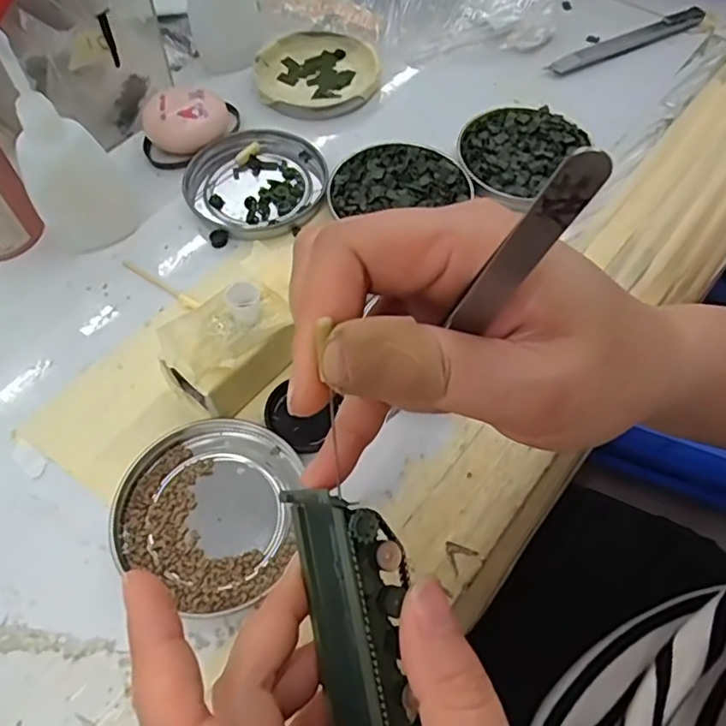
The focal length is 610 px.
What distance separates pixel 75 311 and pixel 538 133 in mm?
277

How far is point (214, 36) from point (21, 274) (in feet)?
0.648

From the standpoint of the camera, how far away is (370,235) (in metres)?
0.150

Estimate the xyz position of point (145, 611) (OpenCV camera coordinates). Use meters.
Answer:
(-0.057, 0.065, 0.160)

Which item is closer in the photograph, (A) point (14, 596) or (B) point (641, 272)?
(A) point (14, 596)

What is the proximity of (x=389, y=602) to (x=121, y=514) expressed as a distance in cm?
13.8

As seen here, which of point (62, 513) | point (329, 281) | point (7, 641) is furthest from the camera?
point (62, 513)

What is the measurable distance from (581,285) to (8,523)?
0.243 meters

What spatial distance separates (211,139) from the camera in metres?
0.357

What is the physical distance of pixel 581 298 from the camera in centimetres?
16.1

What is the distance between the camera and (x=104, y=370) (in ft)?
0.958

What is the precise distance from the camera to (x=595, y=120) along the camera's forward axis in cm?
38.7

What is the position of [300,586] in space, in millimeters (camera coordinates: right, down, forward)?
(-20, 72, 197)

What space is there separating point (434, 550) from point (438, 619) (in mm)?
87

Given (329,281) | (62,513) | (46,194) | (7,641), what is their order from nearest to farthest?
(329,281) → (7,641) → (62,513) → (46,194)

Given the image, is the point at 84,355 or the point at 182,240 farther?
the point at 182,240

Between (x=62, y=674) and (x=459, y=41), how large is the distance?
41.9cm

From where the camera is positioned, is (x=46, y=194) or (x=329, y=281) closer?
(x=329, y=281)

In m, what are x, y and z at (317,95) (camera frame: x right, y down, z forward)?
(-0.030, -0.173, 0.395)

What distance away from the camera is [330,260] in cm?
15.0

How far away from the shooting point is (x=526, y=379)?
15.4cm

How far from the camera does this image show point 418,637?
0.521 feet

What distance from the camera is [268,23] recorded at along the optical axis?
16.17 inches
